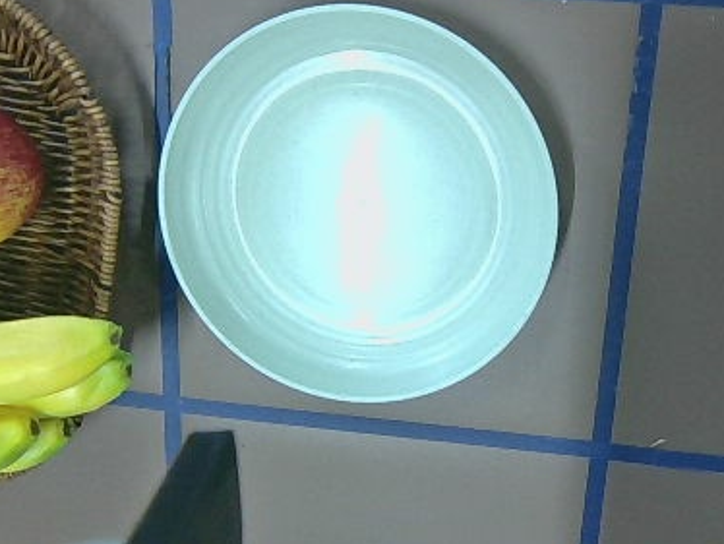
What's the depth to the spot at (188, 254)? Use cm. 46.8
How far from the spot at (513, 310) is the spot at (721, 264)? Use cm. 10.5
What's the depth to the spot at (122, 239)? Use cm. 49.7
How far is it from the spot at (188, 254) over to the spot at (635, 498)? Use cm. 26.9
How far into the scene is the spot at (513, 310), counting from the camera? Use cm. 43.9
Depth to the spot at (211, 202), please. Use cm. 46.5
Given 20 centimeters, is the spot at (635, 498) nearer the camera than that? no
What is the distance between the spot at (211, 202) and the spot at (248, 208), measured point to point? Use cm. 1.8
